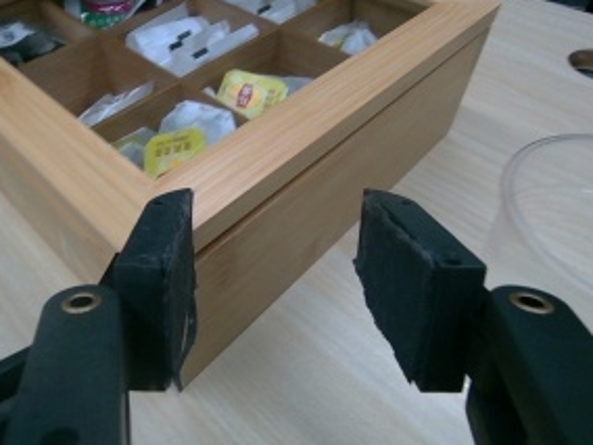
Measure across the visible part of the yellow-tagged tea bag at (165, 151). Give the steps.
True size ≈ 2.6 cm
Edge pixels: (145, 163), (200, 132)
Size in pixels = √((200 - 145)² + (163 - 132)²) = 63 px
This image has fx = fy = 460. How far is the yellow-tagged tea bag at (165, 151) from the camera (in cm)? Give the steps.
Distance from the camera = focal length · true size / size in pixels = 460 · 2.6 / 63 = 19.0 cm
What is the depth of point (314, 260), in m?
0.226
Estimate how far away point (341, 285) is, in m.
0.220
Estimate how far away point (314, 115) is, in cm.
16.5
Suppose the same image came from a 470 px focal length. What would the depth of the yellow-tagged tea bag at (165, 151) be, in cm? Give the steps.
Distance from the camera = focal length · true size / size in pixels = 470 · 2.6 / 63 = 19.4 cm
